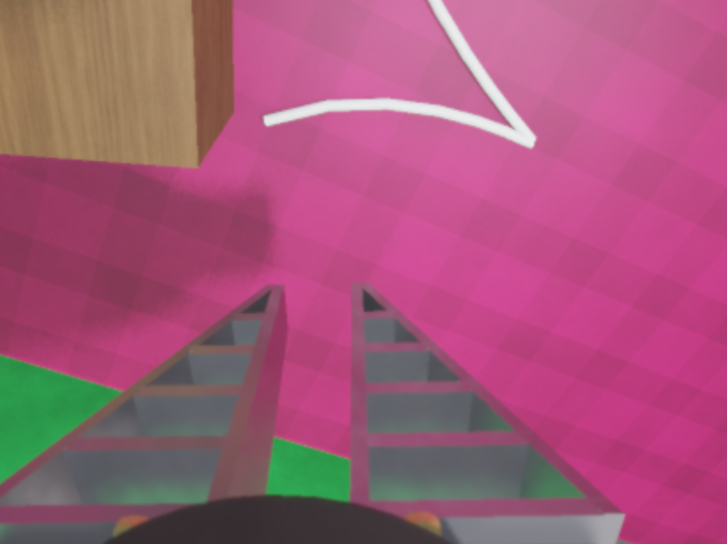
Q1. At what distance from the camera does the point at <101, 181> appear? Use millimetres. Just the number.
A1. 204

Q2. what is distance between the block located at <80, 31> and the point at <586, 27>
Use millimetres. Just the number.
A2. 154

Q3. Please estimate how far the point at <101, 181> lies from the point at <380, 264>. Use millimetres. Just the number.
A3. 110

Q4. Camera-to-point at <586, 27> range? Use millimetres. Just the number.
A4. 186

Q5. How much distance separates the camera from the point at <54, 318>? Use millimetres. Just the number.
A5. 232

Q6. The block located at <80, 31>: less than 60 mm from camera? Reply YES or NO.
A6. NO.

